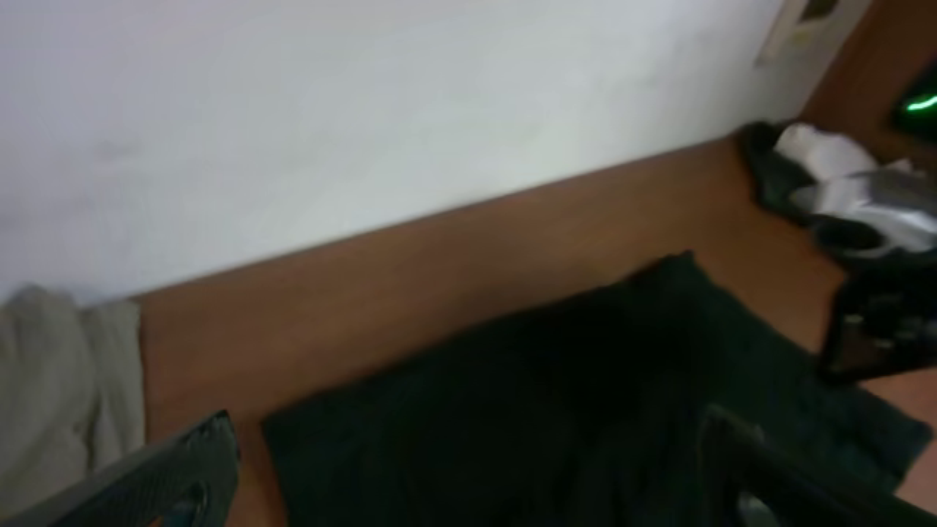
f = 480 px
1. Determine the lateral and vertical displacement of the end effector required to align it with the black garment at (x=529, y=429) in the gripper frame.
Shift 0.054 metres to the right and 0.251 metres down.
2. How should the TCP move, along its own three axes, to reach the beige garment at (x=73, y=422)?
Using the gripper's own axes, the move from the fingertips to the beige garment at (x=73, y=422) is 0.318 metres to the left, 0.208 metres down and 0.211 metres forward.
